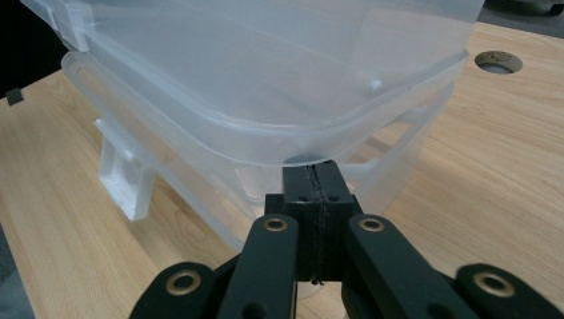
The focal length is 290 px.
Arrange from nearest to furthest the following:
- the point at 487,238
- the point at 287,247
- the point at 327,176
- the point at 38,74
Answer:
1. the point at 287,247
2. the point at 327,176
3. the point at 487,238
4. the point at 38,74

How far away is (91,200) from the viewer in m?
0.29

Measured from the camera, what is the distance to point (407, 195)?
0.824 ft

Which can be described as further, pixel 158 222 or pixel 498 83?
pixel 498 83

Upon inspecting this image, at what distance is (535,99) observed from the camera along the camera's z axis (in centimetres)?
30.2

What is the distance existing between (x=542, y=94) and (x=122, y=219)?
0.45 meters

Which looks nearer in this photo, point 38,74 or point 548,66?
point 548,66

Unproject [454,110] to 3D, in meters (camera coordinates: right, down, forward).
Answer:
(0.184, -0.053, 0.308)

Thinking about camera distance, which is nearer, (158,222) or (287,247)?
(287,247)

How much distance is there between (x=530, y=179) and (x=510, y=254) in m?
0.08

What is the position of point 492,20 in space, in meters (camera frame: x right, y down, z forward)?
(1.049, -0.691, 1.432)

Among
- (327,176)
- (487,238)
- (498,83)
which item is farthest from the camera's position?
(498,83)

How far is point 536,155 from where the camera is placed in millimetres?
259

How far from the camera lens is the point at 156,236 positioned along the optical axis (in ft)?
0.85

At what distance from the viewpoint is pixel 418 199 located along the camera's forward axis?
24.8cm

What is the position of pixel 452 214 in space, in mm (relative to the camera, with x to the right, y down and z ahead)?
(140, 45, 235)

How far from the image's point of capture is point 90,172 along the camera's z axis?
32.0cm

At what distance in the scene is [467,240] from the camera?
220mm

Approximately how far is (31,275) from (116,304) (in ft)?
0.31

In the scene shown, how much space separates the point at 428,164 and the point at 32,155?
0.45 meters

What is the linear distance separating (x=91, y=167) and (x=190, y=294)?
1.110 ft

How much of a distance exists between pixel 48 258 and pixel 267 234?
0.952 ft

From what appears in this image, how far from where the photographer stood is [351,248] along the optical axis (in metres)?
0.07
